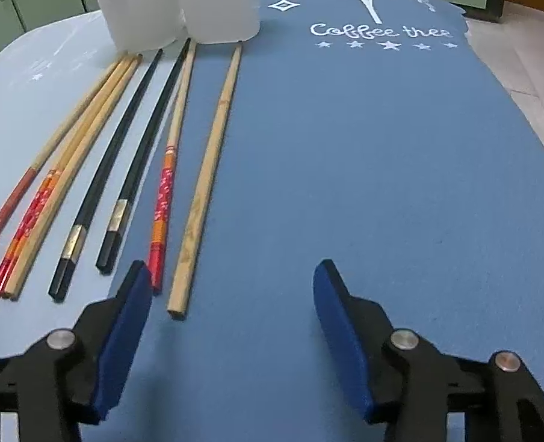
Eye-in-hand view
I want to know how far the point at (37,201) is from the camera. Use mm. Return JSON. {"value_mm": 183}
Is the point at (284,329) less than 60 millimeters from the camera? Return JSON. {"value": false}
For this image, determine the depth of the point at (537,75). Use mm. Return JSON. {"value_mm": 1125}
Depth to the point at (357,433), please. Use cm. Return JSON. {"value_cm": 11.1}
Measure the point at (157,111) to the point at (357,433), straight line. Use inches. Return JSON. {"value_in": 8.5}
